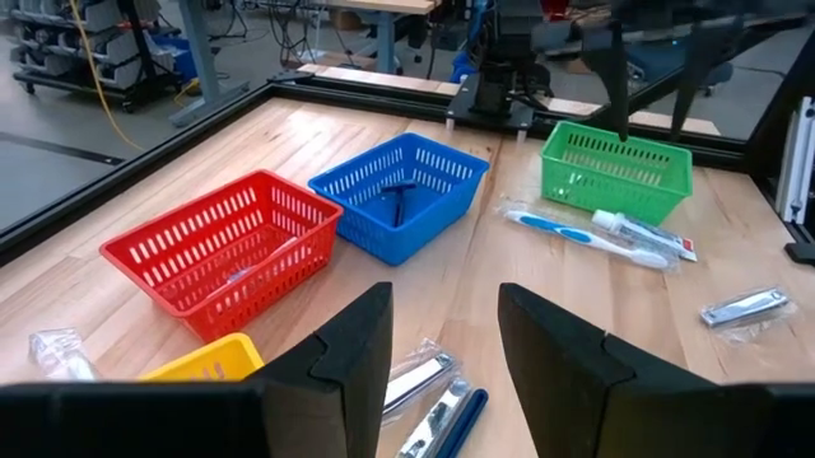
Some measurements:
Question: If this image were spun half a turn, would the gripper appear right of the nail clipper seen at (748, 305)?
Answer: yes

Question: Suppose the robot is aiming for the nail clipper seen at (748, 305) but is positioned above the toothbrush seen at (586, 235) by mistake. To fix this, should it move right or left?
Answer: right

Question: Should the camera swing right or left to carry the tube seen at (643, 234) away from the centre of the view?
Answer: left

